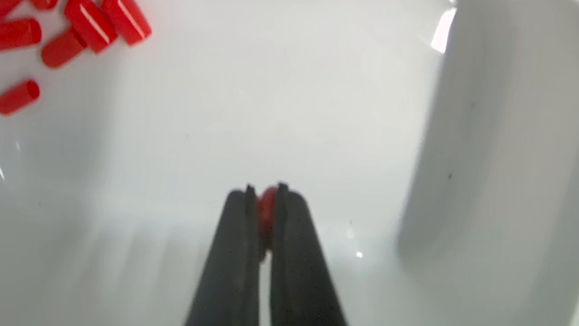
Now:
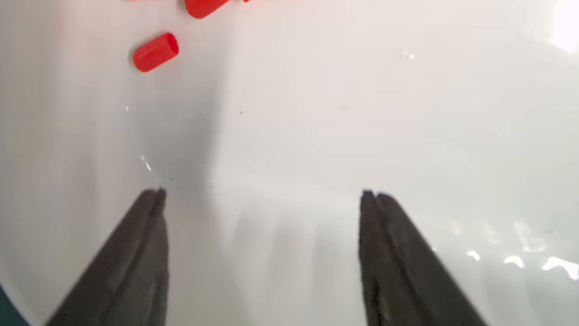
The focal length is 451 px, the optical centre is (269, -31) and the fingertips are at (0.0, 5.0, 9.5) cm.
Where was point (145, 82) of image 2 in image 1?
[9, 124]
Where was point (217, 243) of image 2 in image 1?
[79, 255]
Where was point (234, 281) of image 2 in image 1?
[94, 282]
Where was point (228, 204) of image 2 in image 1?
[91, 219]
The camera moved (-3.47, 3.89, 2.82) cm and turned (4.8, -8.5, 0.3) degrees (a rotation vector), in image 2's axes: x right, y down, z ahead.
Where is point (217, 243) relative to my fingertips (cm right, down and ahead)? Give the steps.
In image 1: (79, 255)
Lens distortion: small
Corrected for the turn = (79, 255) rotated by (-4.8, 8.5, -0.3) degrees = (147, 295)
Parallax in x = 147 − 217 = -70 px
Pixels from centre = 147 − 269 = -122 px
Depth = (focal length × move right − pixels from centre × move ahead) ÷ parallax = (451 × (-3.47) − (-122) × 2.82) ÷ (-70) = (-1564.97 − (-344.04)) ÷ (-70) = -1220.93 ÷ (-70) = 17.4 cm
Right of the camera ≈ -2.0 cm
Down from the camera ≈ 9.9 cm
Offset = (right, down, depth) − fingertips = (-2.0, 9.9, 17.4) − (0.0, 5.0, 9.5) = (-2.0, 4.9, 7.9) cm
If I closed now, would that point be between the fingertips? no
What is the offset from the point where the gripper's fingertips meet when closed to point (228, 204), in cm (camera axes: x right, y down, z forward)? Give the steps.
In image 1: (91, 219)
Lens distortion: small
Corrected for the turn = (91, 219) rotated by (-4.8, 8.5, -0.3) degrees = (159, 258)
Parallax in x = 159 − 228 = -69 px
Pixels from centre = 159 − 269 = -110 px
Depth = (focal length × move right − pixels from centre × move ahead) ÷ parallax = (451 × (-3.47) − (-110) × 2.82) ÷ (-69) = (-1564.97 − (-310.2)) ÷ (-69) = -1254.77 ÷ (-69) = 18.2 cm
Right of the camera ≈ -1.7 cm
Down from the camera ≈ 8.9 cm
Offset = (right, down, depth) − fingertips = (-1.7, 8.9, 18.2) − (0.0, 5.0, 9.5) = (-1.7, 3.9, 8.7) cm
If I closed now, would that point be between the fingertips? no
